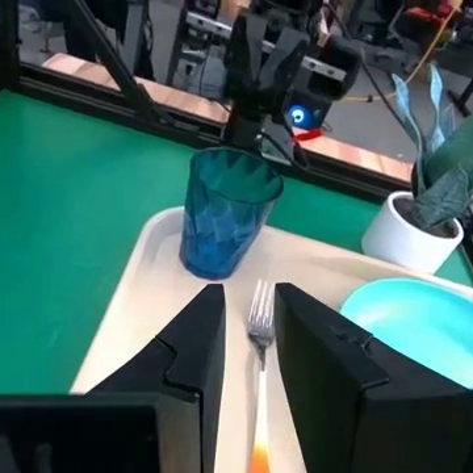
how far should the hand go to the side and up or down to be in front of the plate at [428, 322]
Tell me briefly. It needs 22 cm right and 20 cm down.
The tray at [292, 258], left or right of the fingertips, and how much? Tell me briefly. That's 8 cm right.
